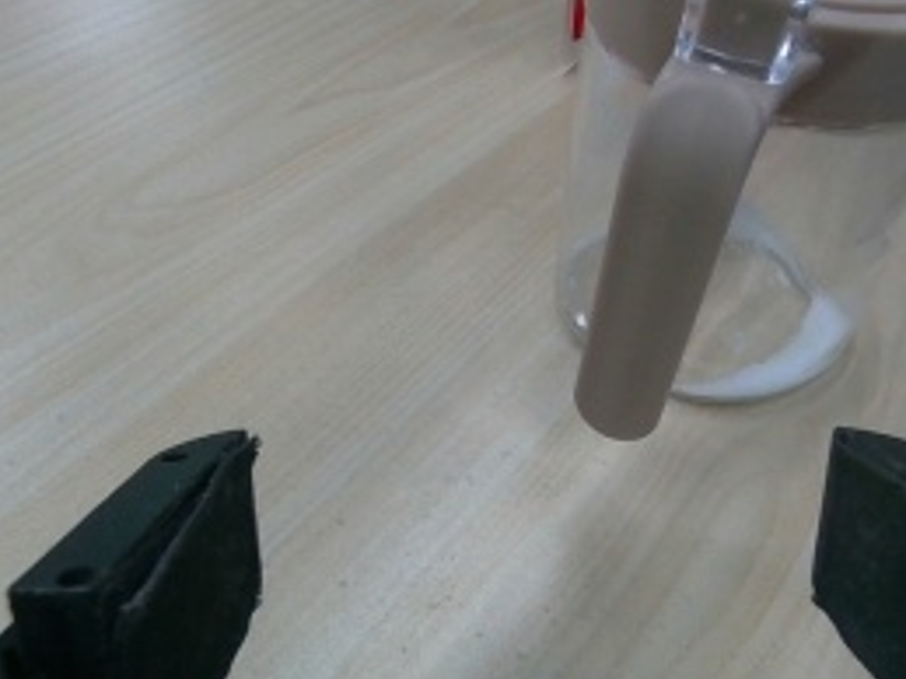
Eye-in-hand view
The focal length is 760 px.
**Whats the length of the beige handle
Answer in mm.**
65

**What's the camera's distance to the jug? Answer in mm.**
112

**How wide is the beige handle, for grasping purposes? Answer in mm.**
17

